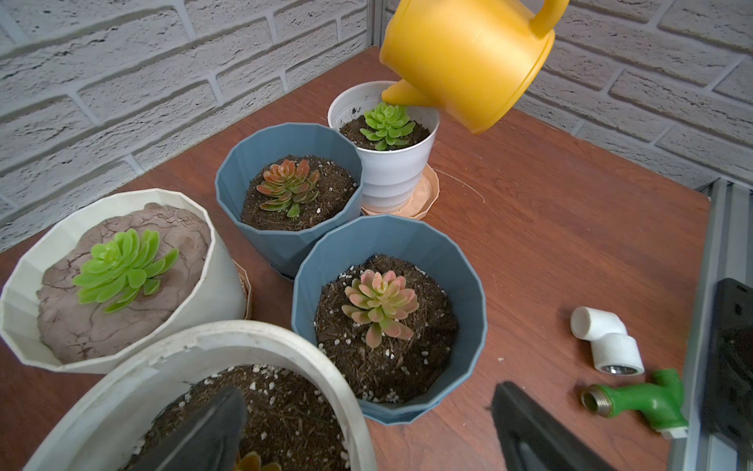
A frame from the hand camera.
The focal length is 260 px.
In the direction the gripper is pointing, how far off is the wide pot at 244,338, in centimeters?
5.4 cm
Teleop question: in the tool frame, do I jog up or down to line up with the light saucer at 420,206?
down
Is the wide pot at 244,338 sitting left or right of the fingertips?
left
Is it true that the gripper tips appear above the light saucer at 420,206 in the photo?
no
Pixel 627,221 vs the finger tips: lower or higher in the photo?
higher
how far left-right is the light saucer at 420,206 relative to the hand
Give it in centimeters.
right by 7.2 cm
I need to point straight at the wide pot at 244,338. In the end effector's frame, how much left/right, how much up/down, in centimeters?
left by 7.5 cm and down by 3.0 cm
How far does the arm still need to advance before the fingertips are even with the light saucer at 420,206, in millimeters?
302 mm
